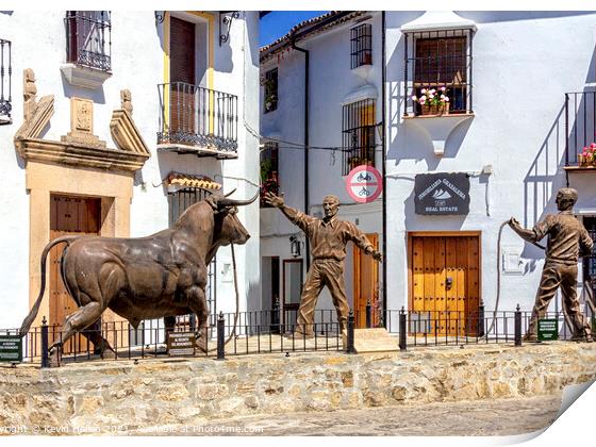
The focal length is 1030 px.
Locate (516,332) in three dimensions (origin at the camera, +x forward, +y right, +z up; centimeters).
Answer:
(1368, 290, -144)

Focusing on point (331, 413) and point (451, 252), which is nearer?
point (331, 413)

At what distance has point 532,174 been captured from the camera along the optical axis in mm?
16809

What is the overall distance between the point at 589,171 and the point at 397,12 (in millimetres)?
4237

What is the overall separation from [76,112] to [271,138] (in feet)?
21.6

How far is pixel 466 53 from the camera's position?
17.2 metres

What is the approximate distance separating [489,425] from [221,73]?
742 cm

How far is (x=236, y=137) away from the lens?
16216mm

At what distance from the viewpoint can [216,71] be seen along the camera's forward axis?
53.4ft

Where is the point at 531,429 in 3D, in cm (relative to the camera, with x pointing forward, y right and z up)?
(1197, 271, -239)

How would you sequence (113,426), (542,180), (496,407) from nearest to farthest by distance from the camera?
(113,426)
(496,407)
(542,180)

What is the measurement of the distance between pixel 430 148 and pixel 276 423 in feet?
24.2

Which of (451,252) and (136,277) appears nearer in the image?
(136,277)

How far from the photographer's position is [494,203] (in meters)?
17.1

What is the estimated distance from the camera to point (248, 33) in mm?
17029

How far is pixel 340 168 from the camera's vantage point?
18.8 meters

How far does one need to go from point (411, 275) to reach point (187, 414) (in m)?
7.11

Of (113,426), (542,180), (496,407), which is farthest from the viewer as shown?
(542,180)

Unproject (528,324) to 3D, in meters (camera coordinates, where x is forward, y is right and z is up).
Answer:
(15.58, 3.47, -1.52)

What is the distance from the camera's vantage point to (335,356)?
1224 centimetres

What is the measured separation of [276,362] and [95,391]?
218 centimetres

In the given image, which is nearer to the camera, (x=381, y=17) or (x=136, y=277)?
(x=136, y=277)

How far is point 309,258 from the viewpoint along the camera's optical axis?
18548mm
